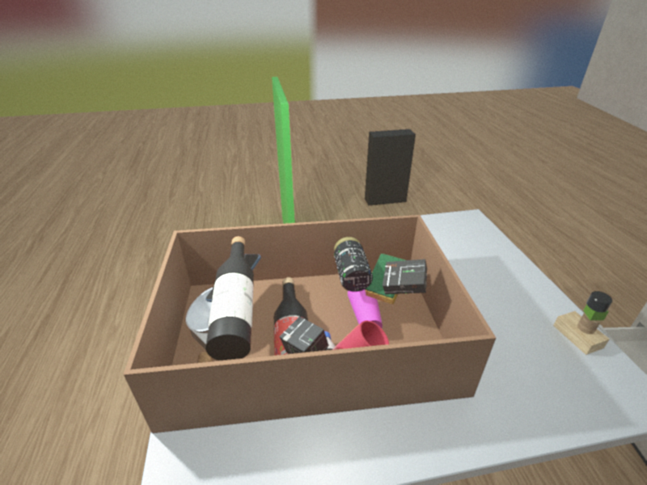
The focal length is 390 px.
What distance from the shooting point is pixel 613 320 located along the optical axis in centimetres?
188.2

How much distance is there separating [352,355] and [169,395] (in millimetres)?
307

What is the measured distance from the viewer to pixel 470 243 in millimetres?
1165

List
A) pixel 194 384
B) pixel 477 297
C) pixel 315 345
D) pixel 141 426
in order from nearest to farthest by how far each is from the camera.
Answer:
pixel 194 384
pixel 315 345
pixel 477 297
pixel 141 426

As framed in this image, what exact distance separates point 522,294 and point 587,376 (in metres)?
0.24

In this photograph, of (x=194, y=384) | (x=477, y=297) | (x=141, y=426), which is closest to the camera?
(x=194, y=384)

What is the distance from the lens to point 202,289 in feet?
3.27

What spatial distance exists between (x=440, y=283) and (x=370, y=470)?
401 millimetres

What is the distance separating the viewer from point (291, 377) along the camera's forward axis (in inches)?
25.45

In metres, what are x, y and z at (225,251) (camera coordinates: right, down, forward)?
(-0.243, 0.023, 0.959)

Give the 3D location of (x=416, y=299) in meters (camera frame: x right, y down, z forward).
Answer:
(0.232, 0.142, 0.965)

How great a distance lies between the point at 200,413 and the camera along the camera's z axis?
673mm

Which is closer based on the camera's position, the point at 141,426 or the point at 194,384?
the point at 194,384

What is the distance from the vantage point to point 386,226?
3.193 feet

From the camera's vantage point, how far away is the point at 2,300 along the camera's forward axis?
6.581 feet

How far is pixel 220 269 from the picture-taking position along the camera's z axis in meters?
0.78

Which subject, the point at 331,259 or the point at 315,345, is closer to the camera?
the point at 315,345

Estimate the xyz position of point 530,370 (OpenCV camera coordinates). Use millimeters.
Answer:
(426, 264, 797)

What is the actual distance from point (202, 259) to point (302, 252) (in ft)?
0.82

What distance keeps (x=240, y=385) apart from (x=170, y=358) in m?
0.24

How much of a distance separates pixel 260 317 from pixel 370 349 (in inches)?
14.39

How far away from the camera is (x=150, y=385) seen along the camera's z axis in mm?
615
